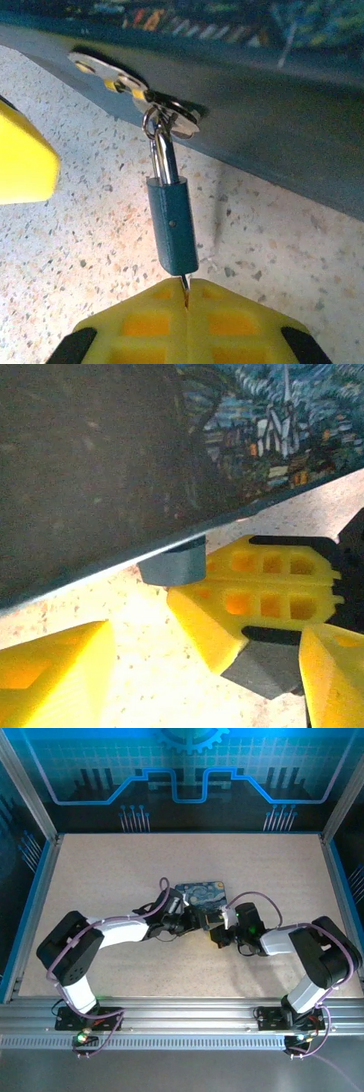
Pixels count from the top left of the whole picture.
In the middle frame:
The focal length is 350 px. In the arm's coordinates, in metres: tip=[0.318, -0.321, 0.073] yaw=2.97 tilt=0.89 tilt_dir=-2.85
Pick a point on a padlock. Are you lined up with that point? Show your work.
Padlock: at (173, 565)
Going straight down, the gripper lands at: (89, 587)
Gap right in the image: about 0.017 m
Gap up in the image: about 0.011 m
Image right, in the arm's axes = (cos(yaw), sin(yaw)) = (cos(2.97), sin(2.97)) = (-0.985, 0.171)
Image up, in the arm's axes = (-sin(yaw), cos(yaw)) = (-0.171, -0.985)
Move = gap right * image right + gap up * image up = 0.017 * (-0.985, 0.171) + 0.011 * (-0.171, -0.985) = (-0.019, -0.008) m
New position = tip + move = (0.318, -0.321) + (-0.019, -0.008) = (0.299, -0.329) m
Length of the move = sqrt((-0.019)^2 + (-0.008)^2) = 0.021 m
Lined up (within 0.02 m)? 0.021 >= 0.02, so no
